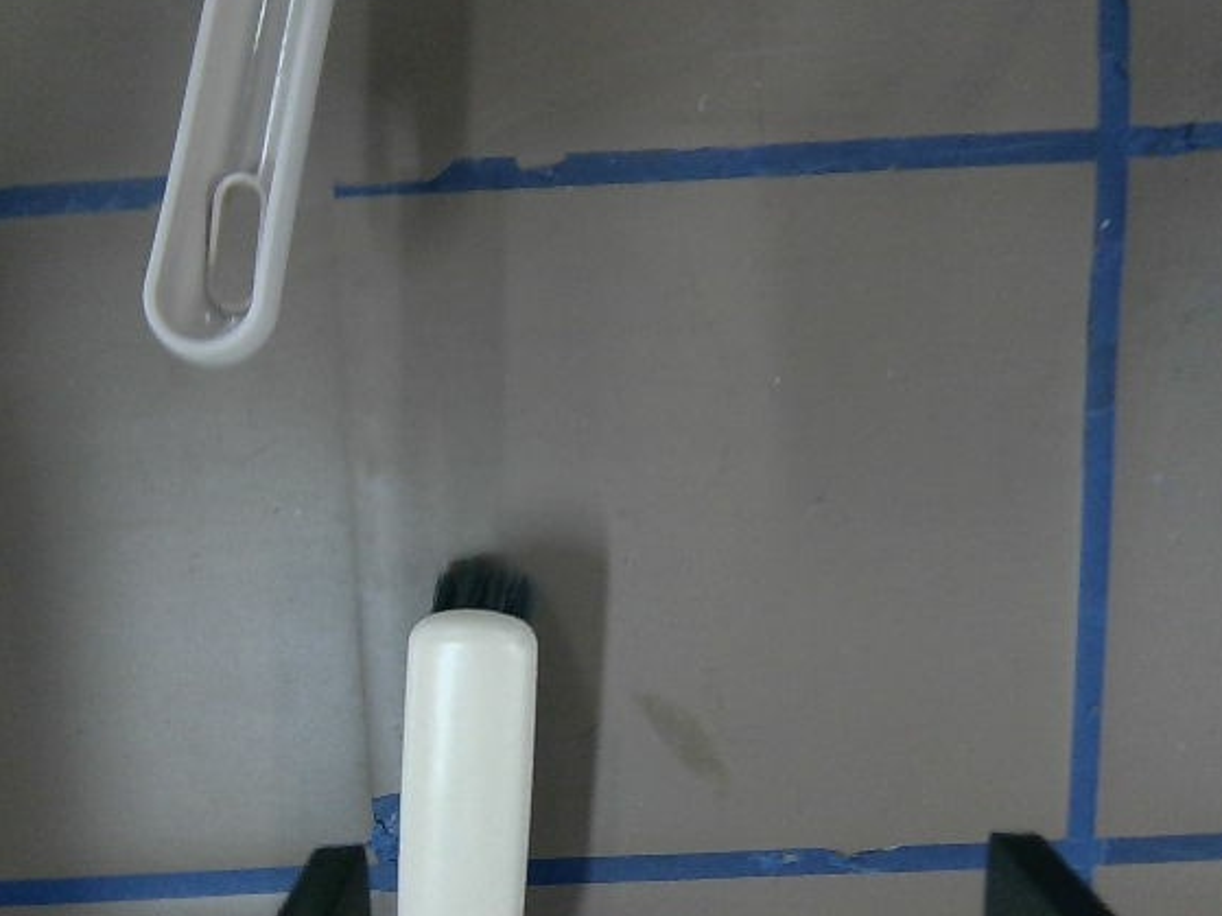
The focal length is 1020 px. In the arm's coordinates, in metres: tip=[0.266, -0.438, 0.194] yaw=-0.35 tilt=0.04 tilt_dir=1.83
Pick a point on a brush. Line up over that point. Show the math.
Brush: pixel (471, 659)
Going straight down, the gripper lands at: (642, 610)
Offset right in the image ~ -0.055 m
Offset up in the image ~ -0.005 m
Image right, in the arm's axes = (cos(yaw), sin(yaw)) = (cos(-0.35), sin(-0.35)) = (0.939, -0.343)
Image up, in the arm's axes = (-sin(yaw), cos(yaw)) = (0.343, 0.939)
Move = offset right * image right + offset up * image up = -0.055 * (0.939, -0.343) + (-0.005) * (0.343, 0.939) = (-0.053, 0.014) m
Goal = tip + move = (0.266, -0.438) + (-0.053, 0.014) = (0.213, -0.424) m
Length of the move = sqrt((-0.053)**2 + 0.014**2) = 0.055 m
Lined up before moving (within 0.02 m)? 0.055 >= 0.02, so no
